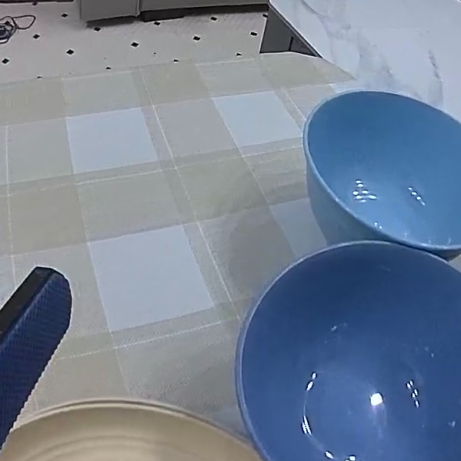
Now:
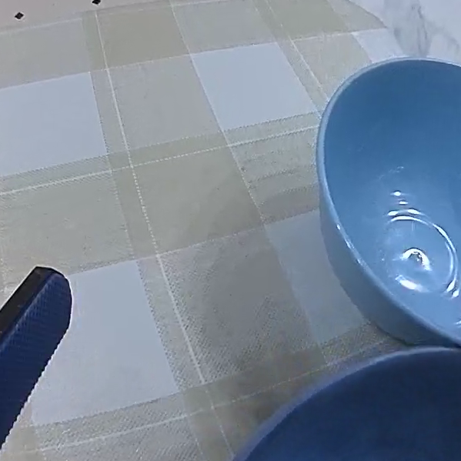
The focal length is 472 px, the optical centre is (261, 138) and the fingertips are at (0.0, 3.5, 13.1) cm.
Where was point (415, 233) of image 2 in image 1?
[374, 205]
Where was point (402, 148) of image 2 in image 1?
[368, 150]
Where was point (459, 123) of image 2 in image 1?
[406, 139]
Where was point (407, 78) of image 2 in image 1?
[365, 103]
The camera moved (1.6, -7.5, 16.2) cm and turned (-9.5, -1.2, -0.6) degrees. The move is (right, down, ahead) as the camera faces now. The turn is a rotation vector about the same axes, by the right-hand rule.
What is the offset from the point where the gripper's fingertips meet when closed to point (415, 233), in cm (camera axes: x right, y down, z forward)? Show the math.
Match in image 1: (374, 205)
Lens distortion: large, but it has little effect on this depth
With the camera's turn undone = (374, 205) rotated by (9.5, 1.2, 0.6) degrees = (383, 128)
Parallax in y = 128 - 233 = -105 px
Pixels from centre = 128 - 138 = -10 px
Depth = (focal length × move down - pixels from centre × move ahead) / parallax = (472 × (-7.5) - (-10) × 16.2) / (-105) = (-3540 - (-162)) / (-105) = -3378 / (-105) = 32.2 cm
Right of the camera ≈ 11.1 cm
Down from the camera ≈ 6.8 cm
From the fingertips = (right, down, depth) - fingertips = (11.1, 6.8, 32.2) - (0.0, 3.5, 13.1) = (11.1, 3.3, 19.1) cm
If I closed now, would that point be between the fingertips? no
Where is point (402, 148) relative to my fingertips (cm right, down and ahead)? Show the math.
Match in image 1: (368, 150)
Lens distortion: small
With the camera's turn undone = (368, 150) rotated by (9.5, 1.2, 0.6) degrees = (380, 72)
Parallax in y = 72 - 148 = -76 px
Pixels from centre = 72 - 138 = -66 px
Depth = (focal length × move down - pixels from centre × move ahead) / parallax = (472 × (-7.5) - (-66) × 16.2) / (-76) = (-3540 - (-1069.2)) / (-76) = -2470.8 / (-76) = 32.5 cm
Right of the camera ≈ 10.1 cm
Down from the camera ≈ 0.7 cm
From the fingertips = (right, down, depth) - fingertips = (10.1, 0.7, 32.5) - (0.0, 3.5, 13.1) = (10.1, -2.8, 19.4) cm
If I closed now, would that point be between the fingertips? no
